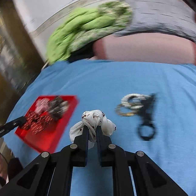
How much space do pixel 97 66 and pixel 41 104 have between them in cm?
38.1

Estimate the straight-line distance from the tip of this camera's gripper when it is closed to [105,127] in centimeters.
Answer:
2.0

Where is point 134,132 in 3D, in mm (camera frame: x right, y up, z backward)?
(98, -88, -219)

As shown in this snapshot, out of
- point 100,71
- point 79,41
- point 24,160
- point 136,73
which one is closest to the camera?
point 24,160

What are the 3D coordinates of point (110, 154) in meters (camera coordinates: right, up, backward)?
(0.011, -0.046, -0.065)

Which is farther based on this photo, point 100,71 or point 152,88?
point 100,71

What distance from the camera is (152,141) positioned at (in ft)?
0.60

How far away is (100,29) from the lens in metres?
0.48

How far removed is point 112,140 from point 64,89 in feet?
1.10

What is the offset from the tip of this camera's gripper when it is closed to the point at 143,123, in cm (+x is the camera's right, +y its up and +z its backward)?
(13.6, -2.3, -10.4)

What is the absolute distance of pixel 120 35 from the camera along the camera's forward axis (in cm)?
46.7

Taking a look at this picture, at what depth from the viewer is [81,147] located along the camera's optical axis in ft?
0.24

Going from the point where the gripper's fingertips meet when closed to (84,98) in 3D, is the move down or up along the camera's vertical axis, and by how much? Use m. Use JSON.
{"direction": "up", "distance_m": 0.043}

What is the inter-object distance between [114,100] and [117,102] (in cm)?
1.2

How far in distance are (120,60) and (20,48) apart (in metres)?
1.15

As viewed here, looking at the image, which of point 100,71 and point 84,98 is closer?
point 84,98

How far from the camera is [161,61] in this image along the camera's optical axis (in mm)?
437

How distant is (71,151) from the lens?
0.207ft

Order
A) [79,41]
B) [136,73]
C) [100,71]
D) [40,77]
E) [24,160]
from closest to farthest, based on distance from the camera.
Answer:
[24,160]
[136,73]
[100,71]
[79,41]
[40,77]

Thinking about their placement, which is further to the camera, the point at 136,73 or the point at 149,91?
the point at 136,73

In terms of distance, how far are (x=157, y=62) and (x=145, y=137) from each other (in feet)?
1.56

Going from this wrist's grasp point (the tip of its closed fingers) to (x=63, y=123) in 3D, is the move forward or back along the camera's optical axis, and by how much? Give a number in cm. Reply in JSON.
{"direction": "forward", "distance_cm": 14.1}

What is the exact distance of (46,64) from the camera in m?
0.80

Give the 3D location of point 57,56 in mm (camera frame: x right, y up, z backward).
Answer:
(-328, 355, -671)

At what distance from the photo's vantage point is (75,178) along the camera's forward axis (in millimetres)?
155

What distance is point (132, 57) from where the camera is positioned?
0.51 meters

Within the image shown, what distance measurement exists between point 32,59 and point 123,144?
1312 mm
